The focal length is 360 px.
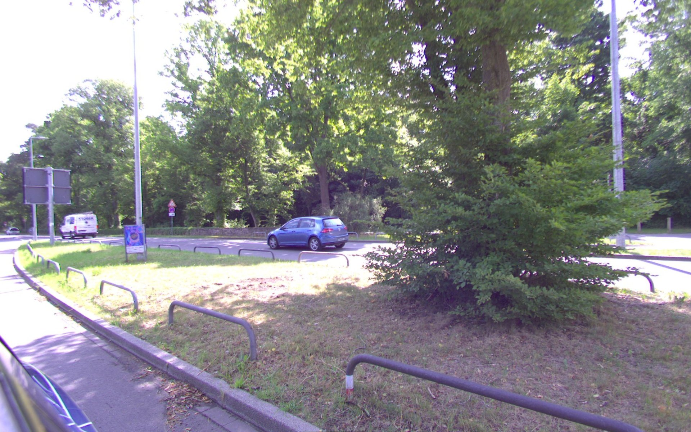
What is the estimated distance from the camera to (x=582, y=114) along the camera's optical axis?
13.7 feet

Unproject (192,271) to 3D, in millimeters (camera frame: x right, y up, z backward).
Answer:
(-3757, -1401, -9160)

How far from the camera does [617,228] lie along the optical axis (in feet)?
12.1

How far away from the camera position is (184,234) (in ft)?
121

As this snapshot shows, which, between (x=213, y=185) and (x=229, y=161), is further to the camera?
(x=213, y=185)

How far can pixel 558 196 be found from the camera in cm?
383

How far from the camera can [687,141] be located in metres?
28.3

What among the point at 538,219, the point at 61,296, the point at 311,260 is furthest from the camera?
the point at 311,260

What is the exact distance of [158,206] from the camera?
138 feet

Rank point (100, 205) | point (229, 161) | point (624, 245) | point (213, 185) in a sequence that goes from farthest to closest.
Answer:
point (100, 205) → point (213, 185) → point (229, 161) → point (624, 245)

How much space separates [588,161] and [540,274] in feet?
4.89

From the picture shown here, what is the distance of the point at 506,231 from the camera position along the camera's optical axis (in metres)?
3.98

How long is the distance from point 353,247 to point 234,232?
1869cm

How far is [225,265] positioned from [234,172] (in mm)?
23494

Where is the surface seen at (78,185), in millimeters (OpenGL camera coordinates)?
(-36604, 4022, -50215)

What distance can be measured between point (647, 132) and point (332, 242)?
3422cm

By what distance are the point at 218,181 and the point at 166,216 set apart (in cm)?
1057

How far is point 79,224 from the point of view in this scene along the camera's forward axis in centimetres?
3355

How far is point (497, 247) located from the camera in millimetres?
4098

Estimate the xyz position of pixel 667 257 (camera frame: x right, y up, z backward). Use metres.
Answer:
(8.72, -1.12, -9.55)

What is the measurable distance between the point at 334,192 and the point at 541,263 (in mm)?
41142

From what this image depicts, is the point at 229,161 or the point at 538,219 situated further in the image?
the point at 229,161

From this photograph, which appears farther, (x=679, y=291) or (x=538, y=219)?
(x=679, y=291)
